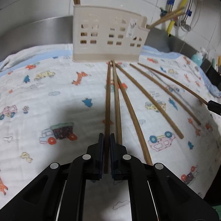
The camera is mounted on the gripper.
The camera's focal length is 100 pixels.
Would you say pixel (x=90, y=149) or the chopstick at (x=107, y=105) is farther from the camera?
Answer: Between the chopstick at (x=107, y=105) and pixel (x=90, y=149), the one that lies farther from the camera is the chopstick at (x=107, y=105).
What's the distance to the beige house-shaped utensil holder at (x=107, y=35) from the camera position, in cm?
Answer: The beige house-shaped utensil holder at (x=107, y=35) lies at roughly 19 centimeters from the camera.
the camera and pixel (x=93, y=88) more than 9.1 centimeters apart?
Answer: yes
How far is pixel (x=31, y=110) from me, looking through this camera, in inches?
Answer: Pixel (x=31, y=110) is at a depth of 5 inches.
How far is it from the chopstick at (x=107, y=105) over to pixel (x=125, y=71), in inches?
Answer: A straight line from the chopstick at (x=107, y=105) to pixel (x=125, y=71) would be 5 inches long.
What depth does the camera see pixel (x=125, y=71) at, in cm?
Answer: The estimated depth of pixel (x=125, y=71) from the camera is 24 centimeters.
